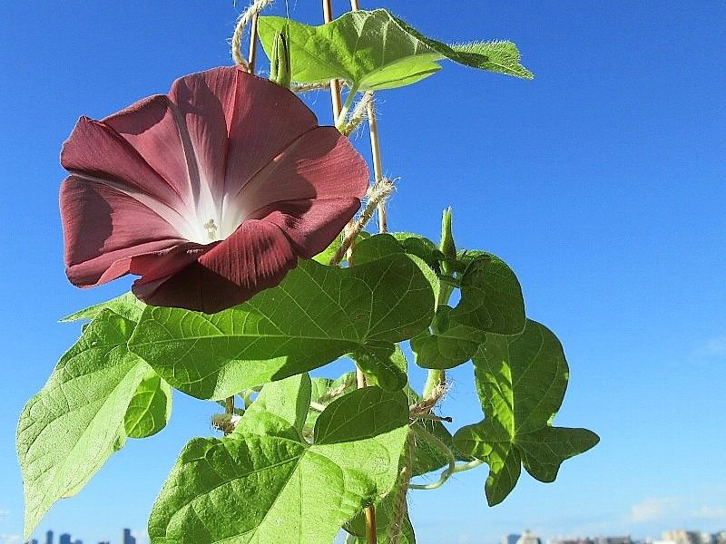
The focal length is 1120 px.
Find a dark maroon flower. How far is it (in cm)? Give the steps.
Position in the image: (205, 192)
Endpoints: (63, 219), (360, 160)
Span in the image = sqrt((360 - 63)^2 + (219 - 160)^2) = 303 px
Physical span ≈ 9.7 cm
Distance from the camera = focal length * physical span / span in the image = 1120 * 9.7 / 303 = 35.9 cm
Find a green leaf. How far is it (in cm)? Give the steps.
Position in the image: (287, 325)
Endpoints: (148, 361), (431, 290)
Span in the image = sqrt((431 - 148)^2 + (361 - 290)^2) = 292 px
Physical span ≈ 9.6 cm
Distance from the camera = focal length * physical span / span in the image = 1120 * 9.6 / 292 = 36.8 cm
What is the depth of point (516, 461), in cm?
48.3
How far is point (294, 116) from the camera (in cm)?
35.8
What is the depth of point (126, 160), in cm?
36.8
